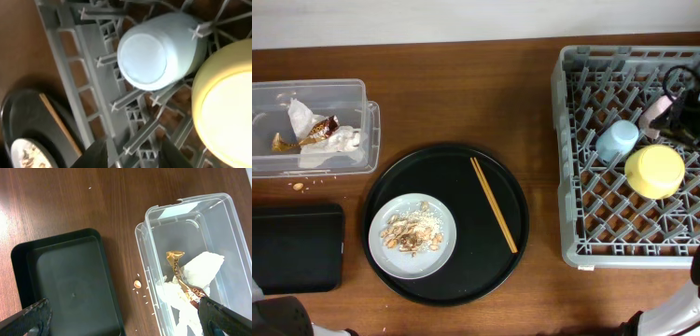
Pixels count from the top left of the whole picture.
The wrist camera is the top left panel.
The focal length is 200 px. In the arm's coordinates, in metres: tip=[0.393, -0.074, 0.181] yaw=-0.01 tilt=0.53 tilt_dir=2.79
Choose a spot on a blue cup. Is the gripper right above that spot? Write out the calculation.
Blue cup: pixel (151, 55)
Going straight down, the gripper lands at: (190, 84)
Offset right in the picture ~ -0.026 m
Offset up in the picture ~ 0.030 m
Picture right, in the arm's axes = (cos(yaw), sin(yaw)) = (cos(-0.01), sin(-0.01)) = (1.000, -0.010)
Picture up, in the arm's axes = (-sin(yaw), cos(yaw)) = (0.010, 1.000)
Move = offset right * picture right + offset up * picture up = -0.026 * (1.000, -0.010) + 0.030 * (0.010, 1.000) = (-0.026, 0.030) m
Target = tip + move = (0.393, -0.074) + (-0.026, 0.030) = (0.367, -0.044) m
Distance to move = sqrt((-0.026)**2 + 0.030**2) = 0.040 m
Lined up (within 0.02 m)? 0.040 >= 0.02, so no
